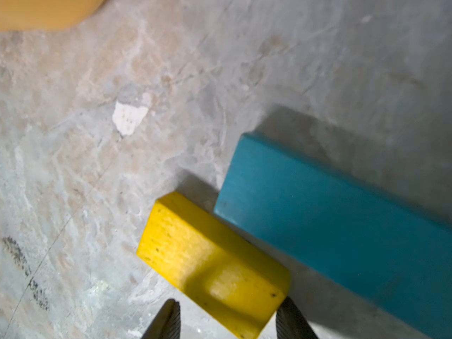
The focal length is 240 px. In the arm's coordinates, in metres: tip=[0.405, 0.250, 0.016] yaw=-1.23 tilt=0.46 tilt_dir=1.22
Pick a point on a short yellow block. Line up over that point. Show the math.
Short yellow block: pixel (207, 266)
Going straight down, the gripper lands at: (222, 311)
Gap right in the picture ~ -0.005 m
Gap up in the picture ~ 0.019 m
Picture right, in the arm's axes = (cos(yaw), sin(yaw)) = (cos(-1.23), sin(-1.23)) = (0.334, -0.942)
Picture up, in the arm's axes = (-sin(yaw), cos(yaw)) = (0.942, 0.334)
Move = gap right * picture right + gap up * picture up = -0.005 * (0.334, -0.942) + 0.019 * (0.942, 0.334) = (0.016, 0.011) m
New position = tip + move = (0.405, 0.250) + (0.016, 0.011) = (0.421, 0.261) m
Length of the move = sqrt(0.016**2 + 0.011**2) = 0.019 m
Already lined up (within 0.02 m)? 0.019 < 0.02, so yes
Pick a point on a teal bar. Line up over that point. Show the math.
Teal bar: pixel (391, 252)
Going straight down, the gripper lands at: (222, 311)
Gap right in the picture ~ 0.052 m
Gap up in the picture ~ 0.033 m
Picture right, in the arm's axes = (cos(yaw), sin(yaw)) = (cos(-1.23), sin(-1.23)) = (0.334, -0.942)
Picture up, in the arm's axes = (-sin(yaw), cos(yaw)) = (0.942, 0.334)
Move = gap right * picture right + gap up * picture up = 0.052 * (0.334, -0.942) + 0.033 * (0.942, 0.334) = (0.048, -0.038) m
New position = tip + move = (0.405, 0.250) + (0.048, -0.038) = (0.453, 0.212) m
Length of the move = sqrt(0.048**2 + (-0.038)**2) = 0.061 m
Already lined up (within 0.02 m)? 0.061 >= 0.02, so no
